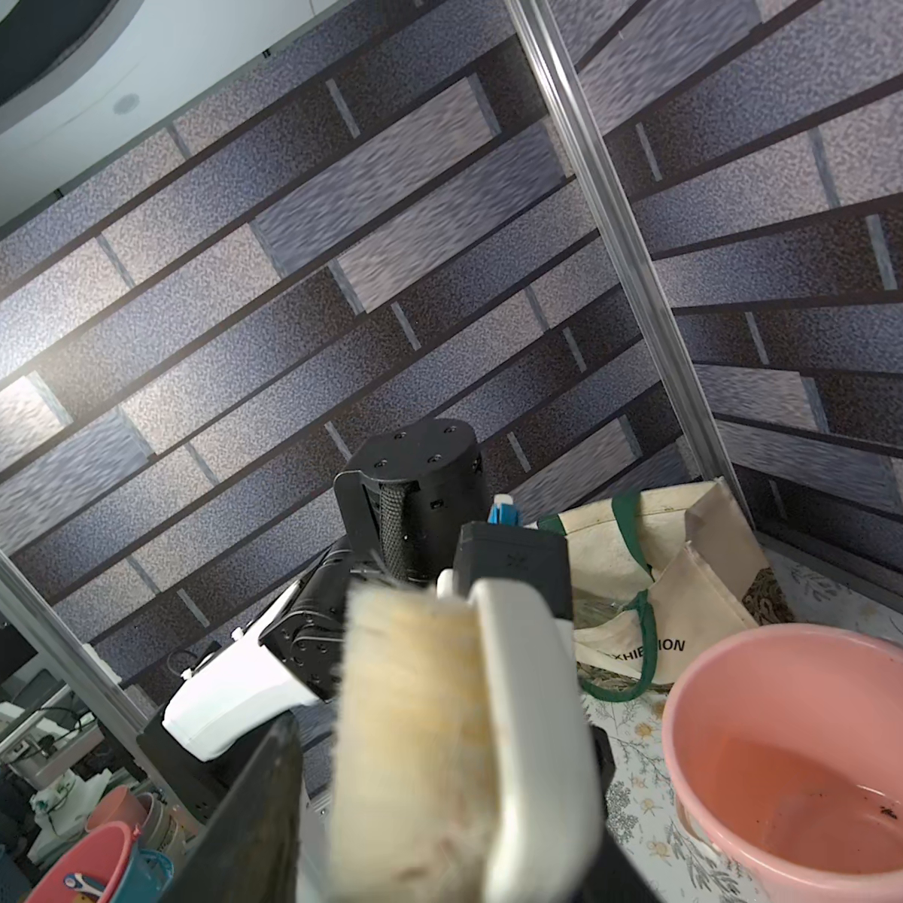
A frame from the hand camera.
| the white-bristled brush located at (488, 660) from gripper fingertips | 0.030 m |
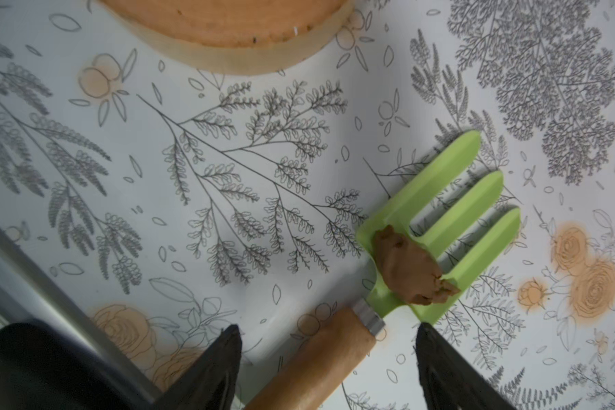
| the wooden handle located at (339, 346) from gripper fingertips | 0.021 m |
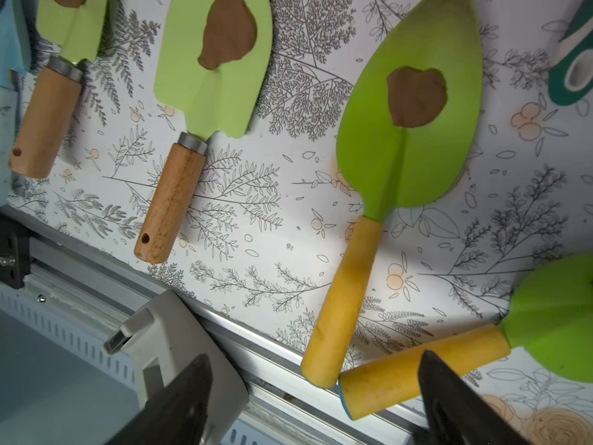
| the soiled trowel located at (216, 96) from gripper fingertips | 0.162 m |
